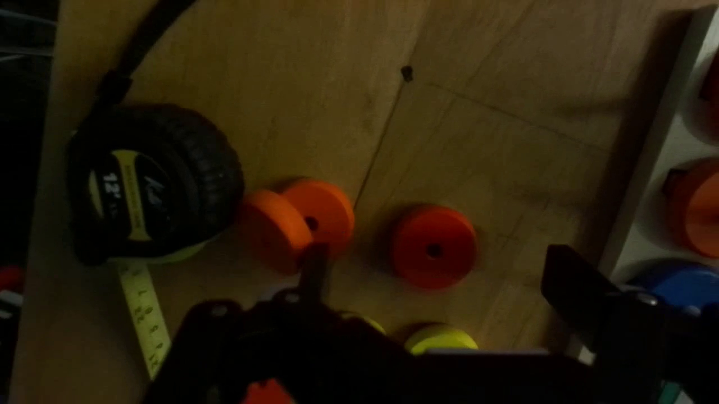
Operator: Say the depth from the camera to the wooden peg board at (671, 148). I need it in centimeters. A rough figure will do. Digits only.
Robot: 15
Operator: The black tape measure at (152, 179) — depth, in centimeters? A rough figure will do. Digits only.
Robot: 15
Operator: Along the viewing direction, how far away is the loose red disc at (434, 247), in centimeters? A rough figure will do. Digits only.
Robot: 18
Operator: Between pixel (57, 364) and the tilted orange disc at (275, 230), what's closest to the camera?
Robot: tilted orange disc at (275, 230)
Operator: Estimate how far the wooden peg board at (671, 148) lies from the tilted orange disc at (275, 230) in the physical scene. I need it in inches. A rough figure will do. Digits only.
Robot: 6
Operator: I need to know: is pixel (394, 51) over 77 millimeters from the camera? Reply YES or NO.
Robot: YES
